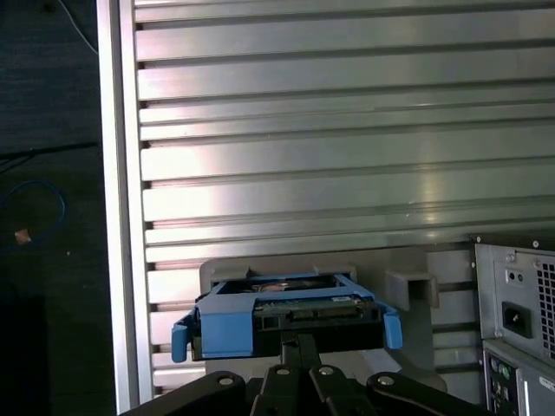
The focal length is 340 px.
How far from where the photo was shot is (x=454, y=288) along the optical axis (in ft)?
1.102

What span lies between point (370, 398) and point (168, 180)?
28.4 cm

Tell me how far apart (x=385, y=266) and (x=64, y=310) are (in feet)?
3.831

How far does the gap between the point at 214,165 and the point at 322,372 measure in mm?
257

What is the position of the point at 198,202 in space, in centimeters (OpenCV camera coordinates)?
(-7.7, -1.0, 33.4)

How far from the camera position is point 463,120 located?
0.340 meters

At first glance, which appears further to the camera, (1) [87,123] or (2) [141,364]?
(1) [87,123]

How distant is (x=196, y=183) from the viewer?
33.6 cm

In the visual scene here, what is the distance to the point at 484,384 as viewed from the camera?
12.76 inches

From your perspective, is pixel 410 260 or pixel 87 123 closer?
pixel 410 260

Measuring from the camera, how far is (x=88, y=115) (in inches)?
45.32

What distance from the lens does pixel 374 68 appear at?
34.0cm

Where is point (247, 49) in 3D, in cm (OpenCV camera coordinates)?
(-3.0, -16.1, 33.8)

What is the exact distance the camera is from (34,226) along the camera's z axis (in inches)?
44.75

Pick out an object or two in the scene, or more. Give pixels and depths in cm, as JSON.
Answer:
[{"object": "disk", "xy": [286, 316], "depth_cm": 17.8}]

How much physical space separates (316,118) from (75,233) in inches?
42.67

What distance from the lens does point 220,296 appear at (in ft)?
0.715
